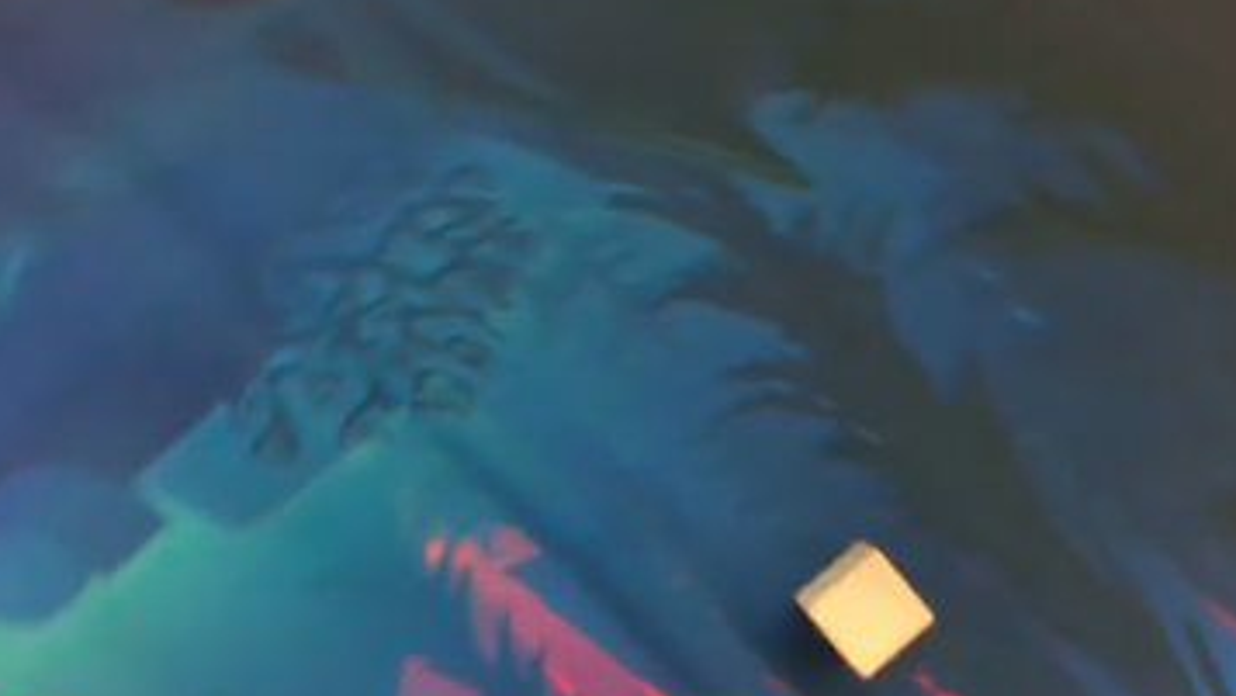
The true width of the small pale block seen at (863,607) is 0.021m.
